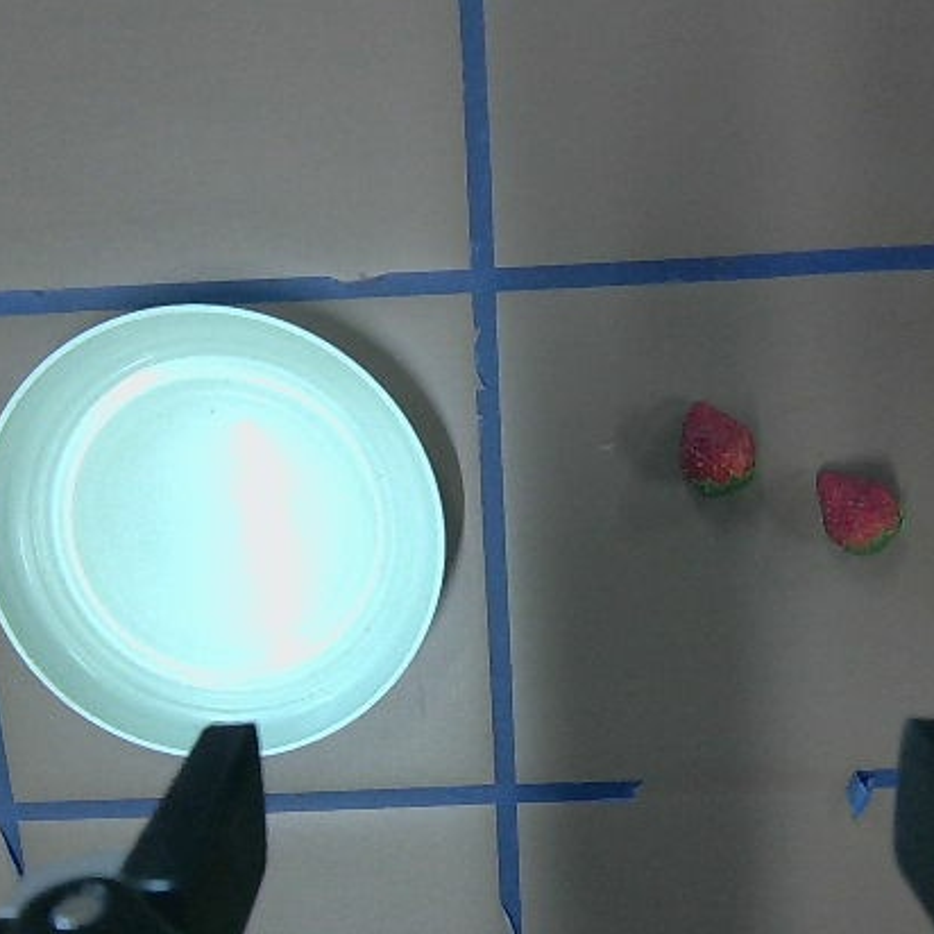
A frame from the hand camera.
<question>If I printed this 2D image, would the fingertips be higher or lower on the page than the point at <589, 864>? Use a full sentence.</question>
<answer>The fingertips are higher in the 2D image.</answer>
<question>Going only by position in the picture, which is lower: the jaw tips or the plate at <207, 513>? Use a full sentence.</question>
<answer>The jaw tips are lower in the picture.</answer>
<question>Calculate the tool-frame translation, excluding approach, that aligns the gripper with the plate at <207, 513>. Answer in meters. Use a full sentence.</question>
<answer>To center the plate at <207, 513> on the tool axis, the gripper moves 0.146m to the left and 0.031m down.</answer>
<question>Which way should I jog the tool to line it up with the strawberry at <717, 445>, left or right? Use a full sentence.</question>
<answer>Relative to the end effector, the strawberry at <717, 445> falls on the right.</answer>
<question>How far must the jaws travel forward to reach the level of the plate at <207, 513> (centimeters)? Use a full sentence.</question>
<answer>Moving straight along its axis, the tool tip reaches the level of the plate at <207, 513> after 29.8cm.</answer>
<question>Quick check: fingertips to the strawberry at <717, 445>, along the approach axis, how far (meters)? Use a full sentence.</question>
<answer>Only counting the approach direction, the strawberry at <717, 445> is forward of the fingertip plane by 0.280m.</answer>
